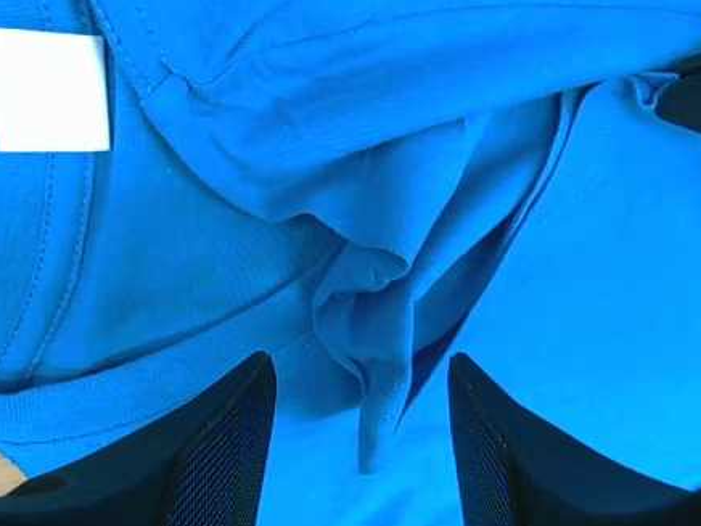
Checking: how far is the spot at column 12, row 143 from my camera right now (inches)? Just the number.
5.6
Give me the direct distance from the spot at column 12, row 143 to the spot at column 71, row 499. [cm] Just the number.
10.3
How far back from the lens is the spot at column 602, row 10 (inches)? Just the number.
6.6
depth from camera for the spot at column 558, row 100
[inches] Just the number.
6.8
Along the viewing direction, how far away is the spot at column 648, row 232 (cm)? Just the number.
21.7
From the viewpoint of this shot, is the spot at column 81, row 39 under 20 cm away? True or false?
True.
